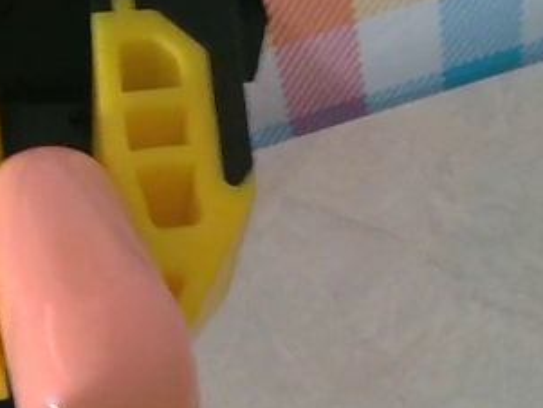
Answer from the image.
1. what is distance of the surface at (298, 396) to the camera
Somewhere near 0.500 meters.
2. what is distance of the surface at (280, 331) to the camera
Somewhere near 0.551 meters.
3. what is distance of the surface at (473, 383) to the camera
Somewhere near 0.482 meters.
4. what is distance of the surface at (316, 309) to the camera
Somewhere near 0.560 meters.
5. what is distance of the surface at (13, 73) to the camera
Somewhere near 0.155 meters.
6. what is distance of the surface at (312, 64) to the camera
Somewhere near 0.774 meters.
